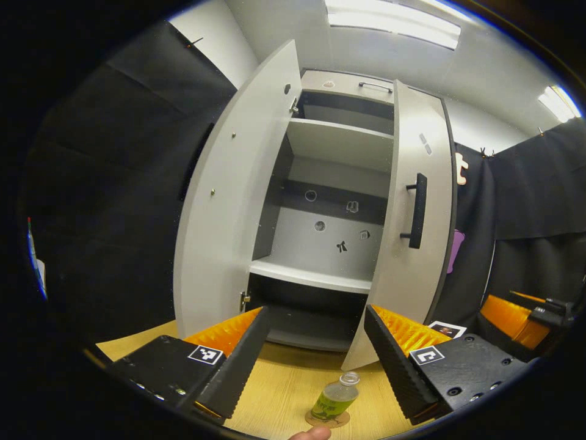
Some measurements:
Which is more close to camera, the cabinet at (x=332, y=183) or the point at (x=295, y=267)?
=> The point at (x=295, y=267) is closer to the camera.
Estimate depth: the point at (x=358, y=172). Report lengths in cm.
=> Its depth is about 66.6 cm.
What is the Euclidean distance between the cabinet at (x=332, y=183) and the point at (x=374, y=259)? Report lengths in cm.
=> Looks like 34.2 cm.
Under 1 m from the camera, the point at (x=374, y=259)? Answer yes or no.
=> yes
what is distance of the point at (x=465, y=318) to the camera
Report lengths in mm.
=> The depth is 761 mm.
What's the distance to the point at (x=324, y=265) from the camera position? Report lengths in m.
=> The depth is 0.671 m.
